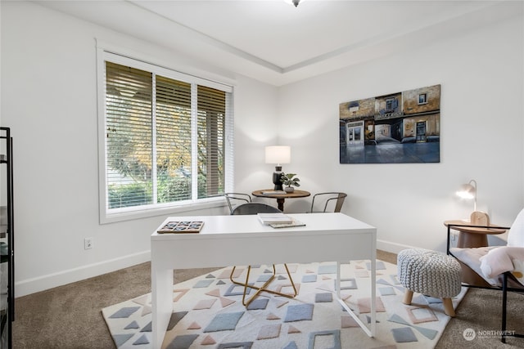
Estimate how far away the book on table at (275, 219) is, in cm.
182.4
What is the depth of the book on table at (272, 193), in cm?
389.8
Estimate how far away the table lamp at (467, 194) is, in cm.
271.7
